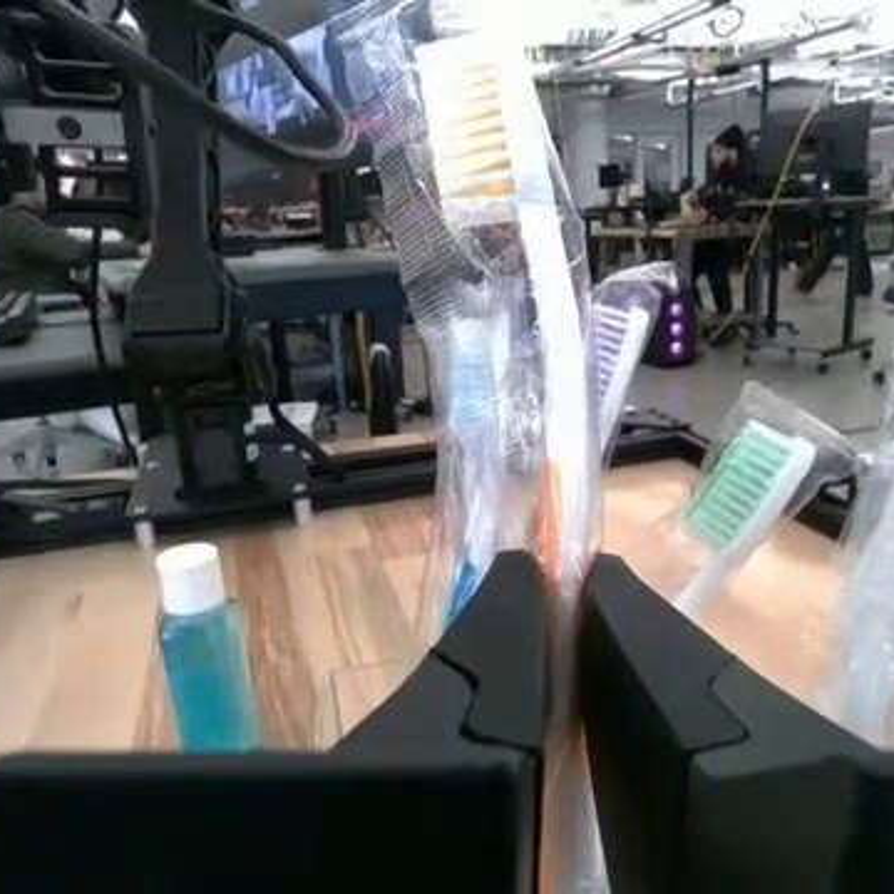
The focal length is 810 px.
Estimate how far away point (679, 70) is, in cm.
554.2
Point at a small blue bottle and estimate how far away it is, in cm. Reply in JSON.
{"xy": [202, 661], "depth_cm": 30.0}
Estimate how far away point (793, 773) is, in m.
0.044
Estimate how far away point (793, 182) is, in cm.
453.1
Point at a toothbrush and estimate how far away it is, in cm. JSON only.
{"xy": [743, 497], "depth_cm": 16.8}
